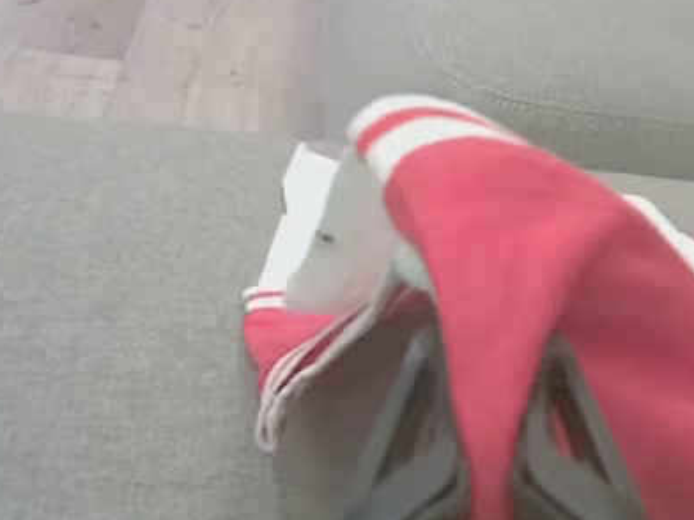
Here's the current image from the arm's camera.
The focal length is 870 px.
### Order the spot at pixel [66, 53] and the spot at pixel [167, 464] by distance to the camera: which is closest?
Out of the spot at pixel [66, 53] and the spot at pixel [167, 464], closest to the camera is the spot at pixel [167, 464].

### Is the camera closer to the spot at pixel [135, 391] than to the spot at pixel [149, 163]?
Yes.

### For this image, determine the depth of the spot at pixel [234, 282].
In camera coordinates, the spot at pixel [234, 282] has a depth of 0.318 m.

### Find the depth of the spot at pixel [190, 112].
From the viewpoint of this photo, the spot at pixel [190, 112] is 1.136 m away.

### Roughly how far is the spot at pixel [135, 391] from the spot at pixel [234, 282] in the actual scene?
The distance of the spot at pixel [135, 391] from the spot at pixel [234, 282] is about 0.061 m.

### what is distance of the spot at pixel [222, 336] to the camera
The estimated depth of the spot at pixel [222, 336] from the camera is 0.293 m.

